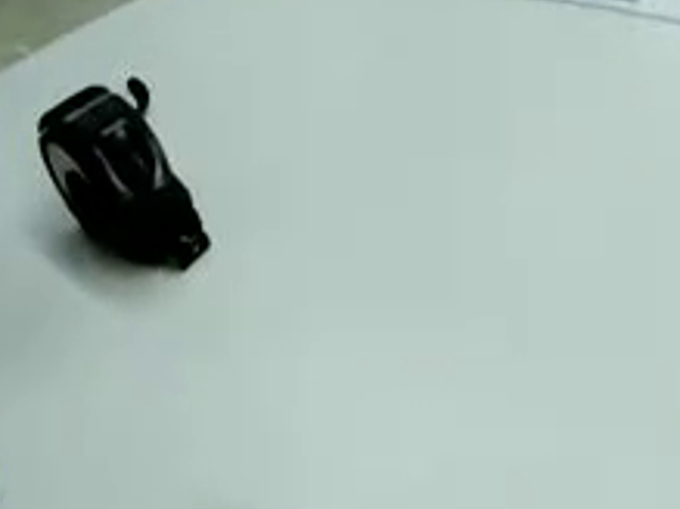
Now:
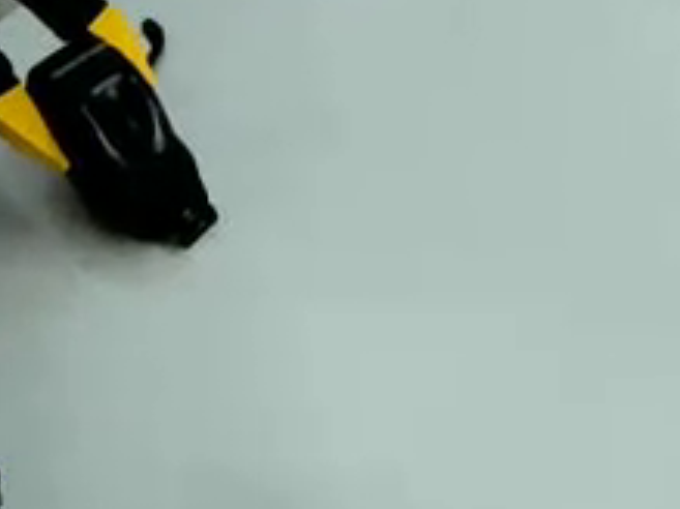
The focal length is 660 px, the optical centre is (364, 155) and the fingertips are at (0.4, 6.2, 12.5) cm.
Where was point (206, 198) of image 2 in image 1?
[200, 227]
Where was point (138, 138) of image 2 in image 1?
[142, 173]
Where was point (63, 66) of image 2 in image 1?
[74, 111]
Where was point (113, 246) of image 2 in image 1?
[114, 271]
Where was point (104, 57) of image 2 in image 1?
[110, 104]
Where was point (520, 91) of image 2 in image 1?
[474, 131]
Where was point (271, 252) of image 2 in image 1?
[260, 276]
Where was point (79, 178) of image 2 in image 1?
[81, 210]
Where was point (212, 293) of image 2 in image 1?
[209, 318]
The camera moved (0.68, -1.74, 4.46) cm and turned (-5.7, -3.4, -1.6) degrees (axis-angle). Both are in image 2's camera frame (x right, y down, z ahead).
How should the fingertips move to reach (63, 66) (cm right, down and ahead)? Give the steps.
In image 1: (74, 111)
Lens distortion: large, but it mostly cancels out here
Without the rotation = (74, 111) rotated by (5.7, 3.4, 1.6) degrees = (119, 39)
Parallax in x = 119 - 63 = 56 px
Pixels from centre = 119 - 364 = -245 px
Depth = (focal length * move right - pixels from centre * move ahead) / parallax = (660 * 0.68 - (-245) * 4.46) / 56 = (448.8 - (-1092.7)) / 56 = 1541.5 / 56 = 27.5 cm
Right of the camera ≈ -13.6 cm
Down from the camera ≈ -4.0 cm
Offset = (right, down, depth) - fingertips = (-13.6, -4.0, 27.5) - (0.4, 6.2, 12.5) = (-14.0, -10.2, 15.0) cm
Is that point where the fingertips would close? no
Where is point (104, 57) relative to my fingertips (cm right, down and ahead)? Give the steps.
In image 1: (110, 104)
Lens distortion: large, but it mostly cancels out here
Without the rotation = (110, 104) rotated by (5.7, 3.4, 1.6) degrees = (153, 32)
Parallax in x = 153 - 104 = 49 px
Pixels from centre = 153 - 364 = -211 px
Depth = (focal length * move right - pixels from centre * move ahead) / parallax = (660 * 0.68 - (-211) * 4.46) / 49 = (448.8 - (-941.06)) / 49 = 1389.86 / 49 = 28.4 cm
Right of the camera ≈ -11.9 cm
Down from the camera ≈ -4.5 cm
Offset = (right, down, depth) - fingertips = (-11.9, -4.5, 28.4) - (0.4, 6.2, 12.5) = (-12.3, -10.7, 15.9) cm
Is that point where the fingertips would close? no
